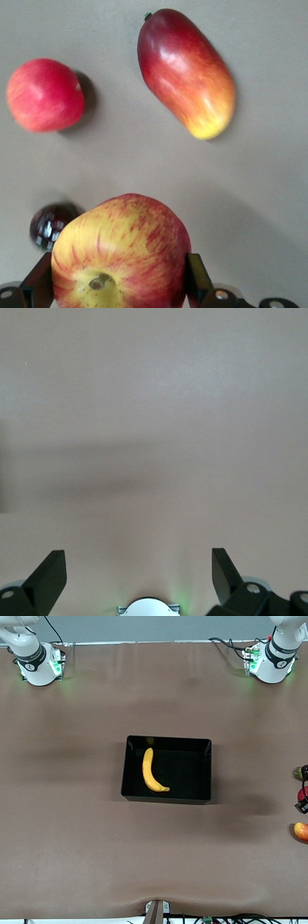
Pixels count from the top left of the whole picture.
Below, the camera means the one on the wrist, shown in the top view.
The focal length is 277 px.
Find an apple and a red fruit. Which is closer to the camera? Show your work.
Apple: at (120, 263), depth ≈ 11.9 cm
Red fruit: at (44, 95), depth ≈ 26.4 cm
Depths: 11.9 < 26.4
Closer: apple
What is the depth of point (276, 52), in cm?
25.3
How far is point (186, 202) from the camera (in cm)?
31.2
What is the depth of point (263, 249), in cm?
29.7
